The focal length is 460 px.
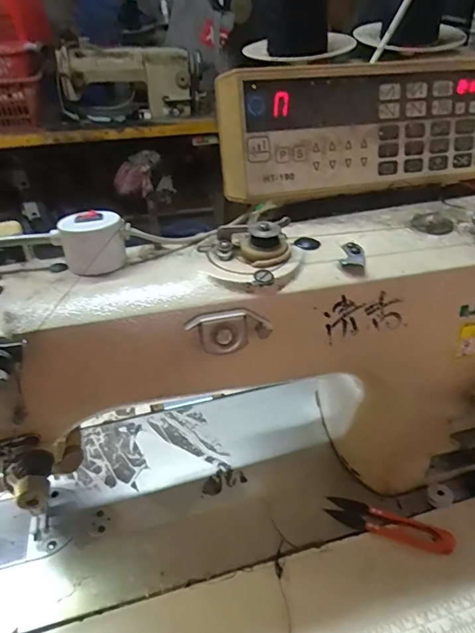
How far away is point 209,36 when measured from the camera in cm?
149.0

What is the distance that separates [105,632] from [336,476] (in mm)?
222

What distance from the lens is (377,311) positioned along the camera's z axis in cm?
28.3

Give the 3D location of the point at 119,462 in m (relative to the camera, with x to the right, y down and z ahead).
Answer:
(-0.112, 0.138, 0.438)

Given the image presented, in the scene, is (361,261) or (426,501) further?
(426,501)

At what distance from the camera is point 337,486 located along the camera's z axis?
0.413m

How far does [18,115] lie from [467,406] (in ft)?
4.741

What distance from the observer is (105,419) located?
482 millimetres

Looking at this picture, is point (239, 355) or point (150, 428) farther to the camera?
point (150, 428)

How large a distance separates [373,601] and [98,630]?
0.667 feet

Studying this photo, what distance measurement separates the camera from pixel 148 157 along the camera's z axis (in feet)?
5.128

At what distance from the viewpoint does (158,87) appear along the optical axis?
1.472 m

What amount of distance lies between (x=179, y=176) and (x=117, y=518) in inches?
56.85

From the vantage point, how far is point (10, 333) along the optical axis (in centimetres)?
23.7

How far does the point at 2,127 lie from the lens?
1.410 metres

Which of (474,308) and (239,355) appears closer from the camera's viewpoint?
(239,355)

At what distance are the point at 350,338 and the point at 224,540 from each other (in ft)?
0.685

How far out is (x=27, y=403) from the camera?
0.254m

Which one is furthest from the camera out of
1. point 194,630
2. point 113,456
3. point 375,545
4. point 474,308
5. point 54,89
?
point 54,89

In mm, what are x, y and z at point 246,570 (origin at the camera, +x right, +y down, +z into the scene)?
(7, 199, 361)

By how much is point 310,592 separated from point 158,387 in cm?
20.8

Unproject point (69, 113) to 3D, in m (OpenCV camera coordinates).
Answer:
(-0.528, -0.639, 1.448)

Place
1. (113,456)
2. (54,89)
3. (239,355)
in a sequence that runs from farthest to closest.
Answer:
(54,89), (113,456), (239,355)
